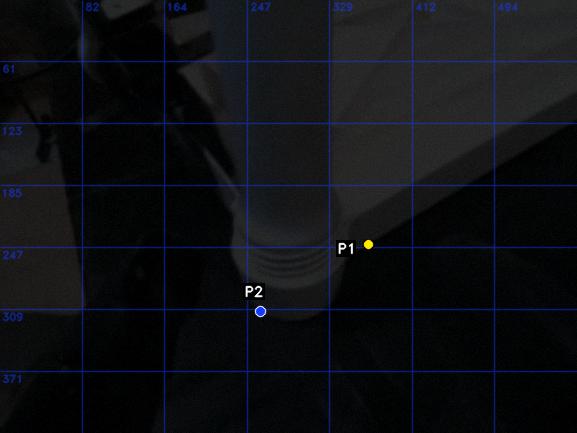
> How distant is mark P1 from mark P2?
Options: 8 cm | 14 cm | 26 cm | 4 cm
8 cm
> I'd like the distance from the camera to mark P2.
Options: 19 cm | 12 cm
19 cm
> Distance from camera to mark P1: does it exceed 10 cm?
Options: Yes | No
Yes
